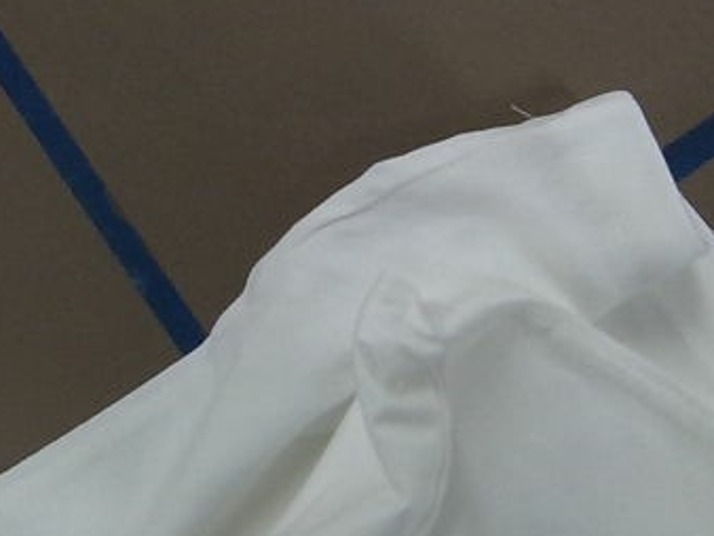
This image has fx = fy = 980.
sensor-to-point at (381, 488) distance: 0.27 meters.
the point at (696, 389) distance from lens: 0.26 meters.
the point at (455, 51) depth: 0.28 meters.
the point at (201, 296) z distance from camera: 0.29 meters.
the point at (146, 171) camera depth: 0.29 meters.
